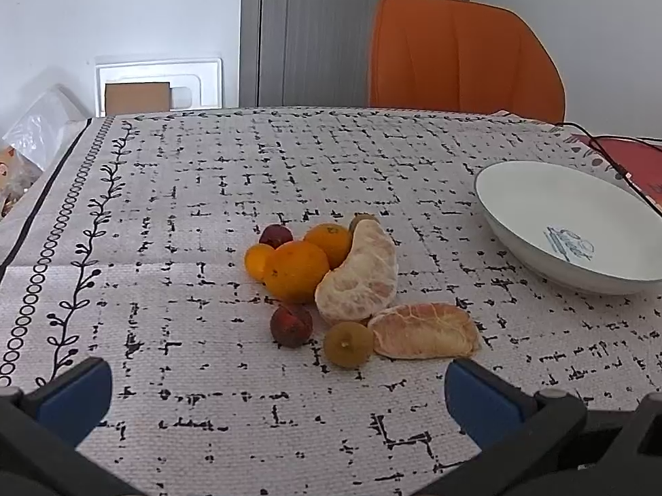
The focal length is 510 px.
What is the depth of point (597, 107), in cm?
115.9
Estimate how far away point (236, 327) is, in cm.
30.6
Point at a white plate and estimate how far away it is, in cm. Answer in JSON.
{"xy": [571, 225], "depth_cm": 42.5}
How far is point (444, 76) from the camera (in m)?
0.933
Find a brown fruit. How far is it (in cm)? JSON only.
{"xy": [348, 344], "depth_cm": 27.4}
